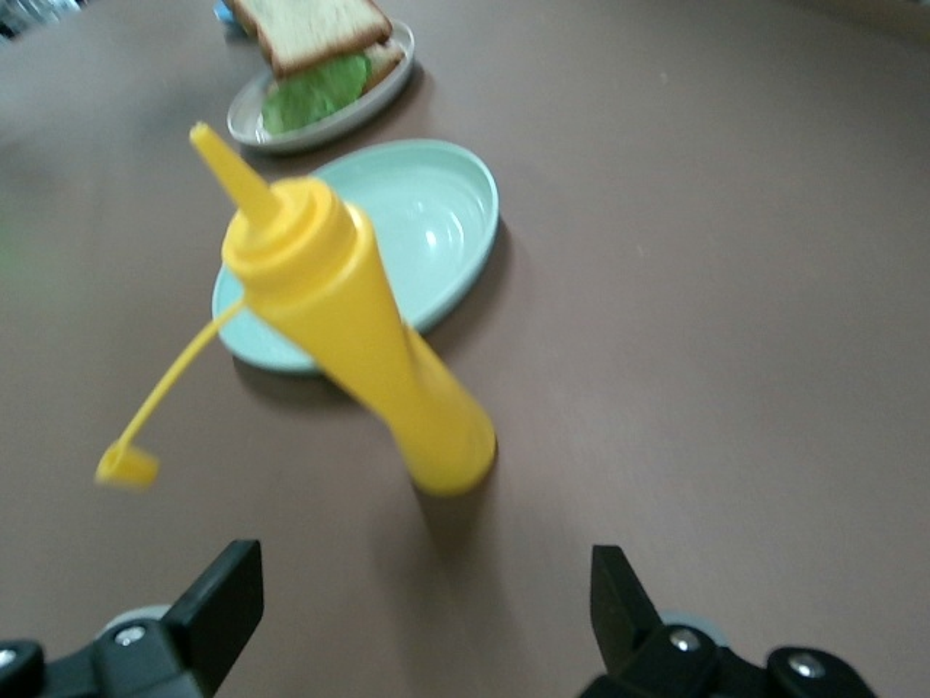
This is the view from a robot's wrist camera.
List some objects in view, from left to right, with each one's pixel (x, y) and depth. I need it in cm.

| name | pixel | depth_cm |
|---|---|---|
| white plate | [244, 125] | 54.3 |
| yellow squeeze bottle | [305, 259] | 13.9 |
| sandwich | [321, 55] | 49.3 |
| light blue plate | [432, 207] | 38.4 |

